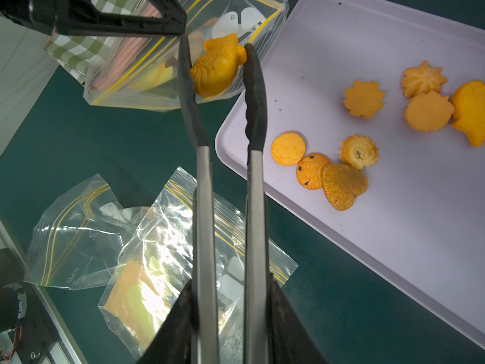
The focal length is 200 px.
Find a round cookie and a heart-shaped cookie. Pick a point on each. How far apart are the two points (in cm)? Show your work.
Round cookie: pixel (309, 168), depth: about 25.8 cm
Heart-shaped cookie: pixel (345, 183), depth: about 23.8 cm
Gap in the image plane: about 3.9 cm
Depth gap = 25.8 - 23.8 = 2.0 cm
Distance = sqrt(gap in the image plane^2 + depth gap^2) = sqrt(3.9^2 + 2.0^2) = 4.4 cm
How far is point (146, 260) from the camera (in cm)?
26.7
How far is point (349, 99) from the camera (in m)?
0.25
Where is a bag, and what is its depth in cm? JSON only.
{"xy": [151, 276], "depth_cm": 26.4}
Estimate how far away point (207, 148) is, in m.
0.09
